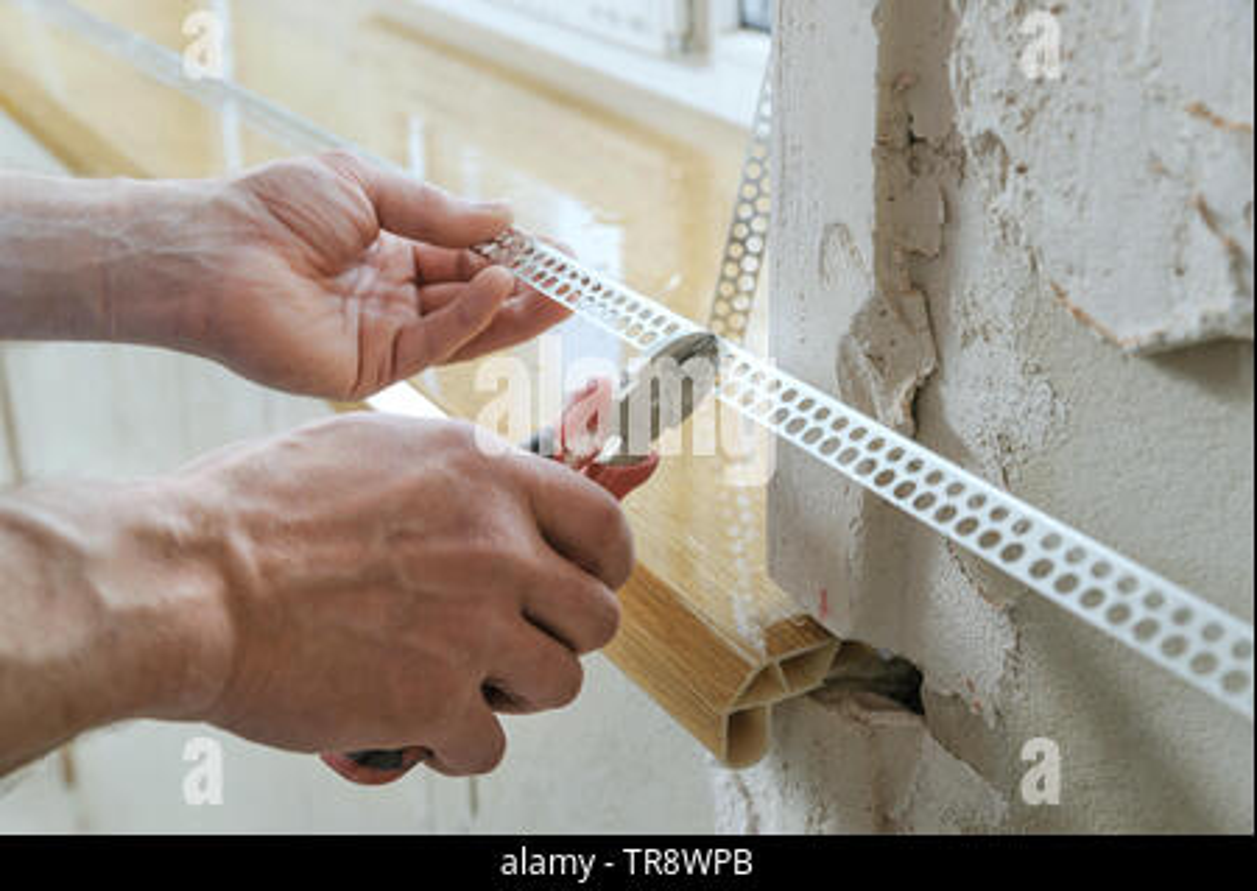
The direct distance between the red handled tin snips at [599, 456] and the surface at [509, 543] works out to 7 centimeters.
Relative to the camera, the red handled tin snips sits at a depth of 84 centimeters.
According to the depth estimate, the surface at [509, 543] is 79 centimeters from the camera.
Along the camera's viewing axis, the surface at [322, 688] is 77 centimeters out.
